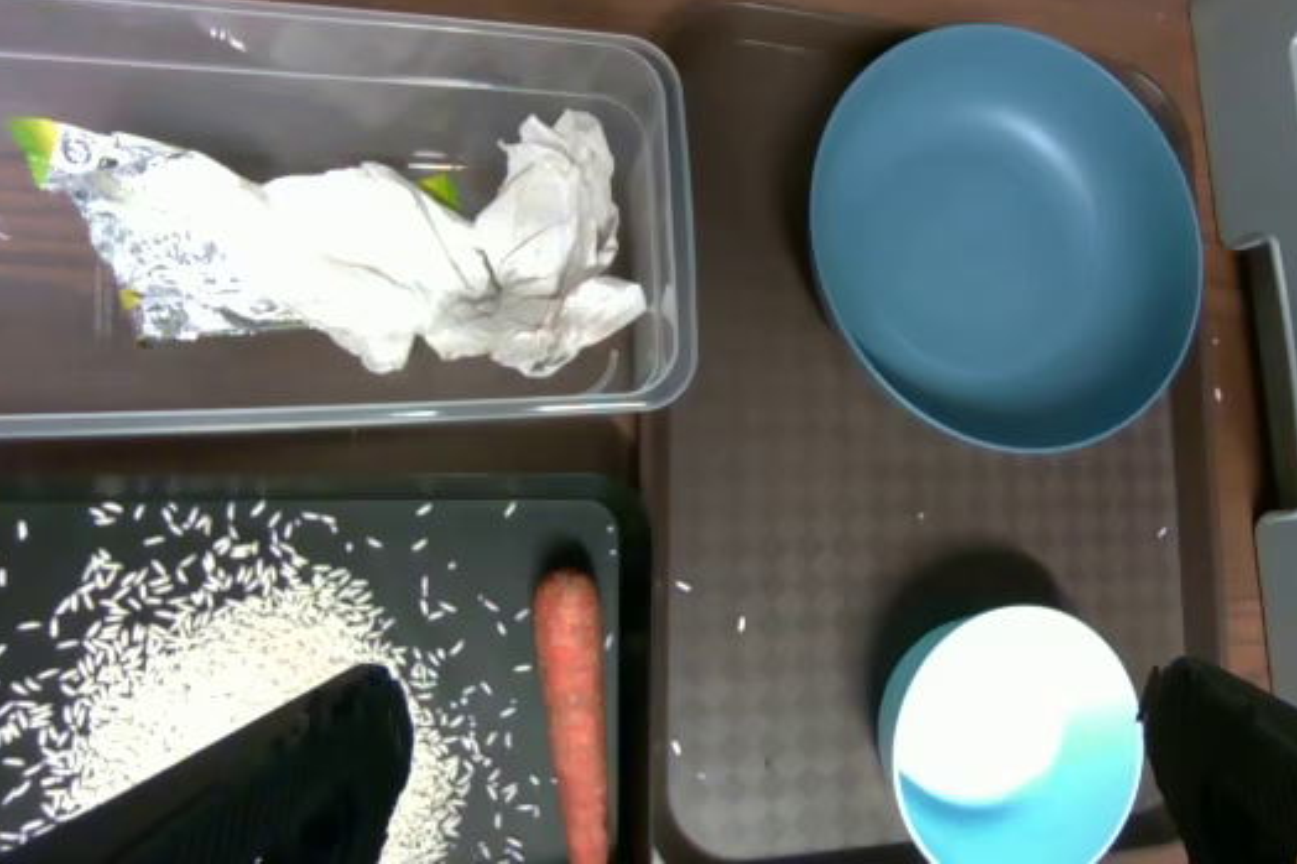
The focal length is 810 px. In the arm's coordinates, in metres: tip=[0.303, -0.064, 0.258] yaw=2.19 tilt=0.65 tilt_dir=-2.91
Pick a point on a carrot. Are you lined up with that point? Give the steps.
Carrot: at (563, 600)
Going straight down, the gripper lands at: (598, 581)
Gap right in the picture ≈ -0.014 m
Gap up in the picture ≈ -0.007 m
Picture right, in the arm's axes = (cos(yaw), sin(yaw)) = (cos(2.19), sin(2.19)) = (-0.580, 0.814)
Picture up, in the arm's axes = (-sin(yaw), cos(yaw)) = (-0.814, -0.580)
Move = gap right × picture right + gap up × picture up = -0.014 × (-0.580, 0.814) + (-0.007) × (-0.814, -0.580) = (0.014, -0.007) m
New position = tip + move = (0.303, -0.064) + (0.014, -0.007) = (0.317, -0.071) m
Distance to move = √(0.014² + (-0.007)²) = 0.016 m
Lined up (within 0.02 m)? 0.016 < 0.02, so yes
